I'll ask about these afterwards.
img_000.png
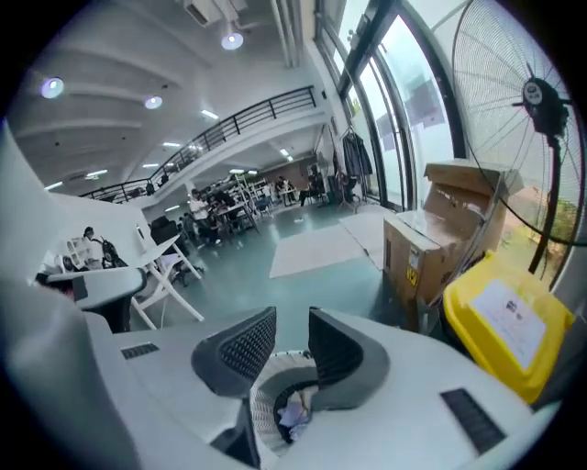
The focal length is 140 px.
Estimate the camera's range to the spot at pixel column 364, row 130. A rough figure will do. 2.1 m
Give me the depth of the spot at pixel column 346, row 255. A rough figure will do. 1.4 m
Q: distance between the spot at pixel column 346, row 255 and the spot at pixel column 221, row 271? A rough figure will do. 1.8 m
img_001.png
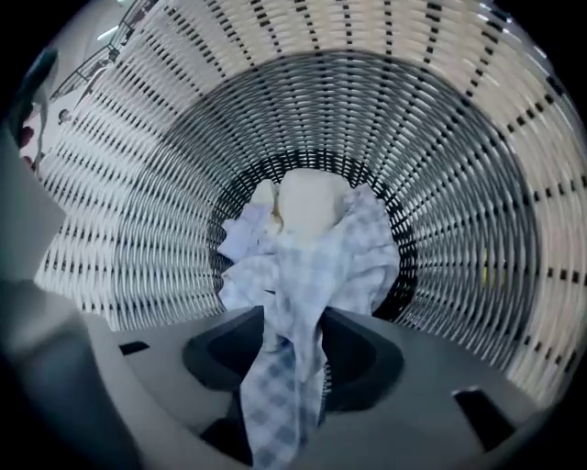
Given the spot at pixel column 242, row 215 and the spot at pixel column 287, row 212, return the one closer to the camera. the spot at pixel column 287, row 212
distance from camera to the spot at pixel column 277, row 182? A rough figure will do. 0.3 m
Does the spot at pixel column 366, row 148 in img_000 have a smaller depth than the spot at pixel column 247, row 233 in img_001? nope
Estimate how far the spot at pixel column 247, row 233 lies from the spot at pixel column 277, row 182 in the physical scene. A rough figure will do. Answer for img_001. 0.1 m
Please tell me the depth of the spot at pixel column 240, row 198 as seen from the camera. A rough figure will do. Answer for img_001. 0.3 m
